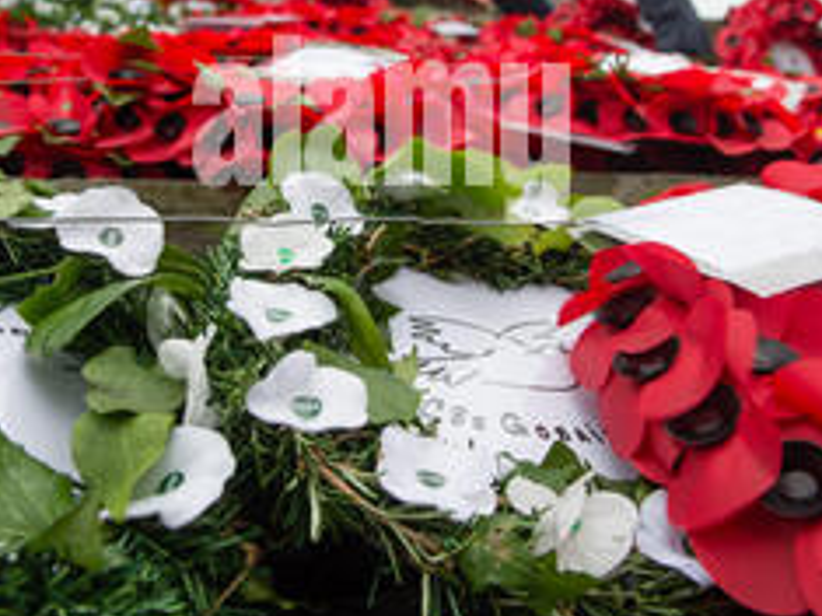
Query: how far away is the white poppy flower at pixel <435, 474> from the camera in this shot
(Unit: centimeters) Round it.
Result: 54 cm
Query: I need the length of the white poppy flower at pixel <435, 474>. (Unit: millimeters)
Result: 57 mm
